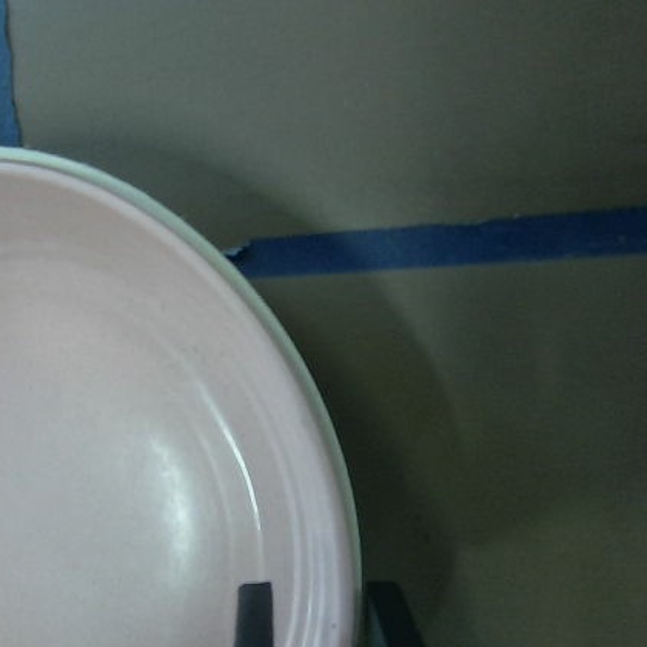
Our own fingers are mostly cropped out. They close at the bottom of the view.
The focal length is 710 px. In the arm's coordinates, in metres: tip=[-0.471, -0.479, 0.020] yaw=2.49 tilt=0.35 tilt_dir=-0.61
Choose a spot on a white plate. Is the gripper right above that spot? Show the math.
White plate: at (46, 430)
Spot straight below the gripper: (323, 617)
Error right in the image: about -0.086 m
Error up in the image: about 0.037 m
Image right, in the arm's axes = (cos(yaw), sin(yaw)) = (cos(2.49), sin(2.49)) = (-0.795, 0.606)
Image up, in the arm's axes = (-sin(yaw), cos(yaw)) = (-0.606, -0.795)
Move = error right * image right + error up * image up = -0.086 * (-0.795, 0.606) + 0.037 * (-0.606, -0.795) = (0.046, -0.082) m
Target = tip + move = (-0.471, -0.479) + (0.046, -0.082) = (-0.425, -0.561) m
Length of the move = sqrt(0.046^2 + (-0.082)^2) = 0.094 m
Lined up (within 0.02 m)? 0.094 >= 0.02, so no
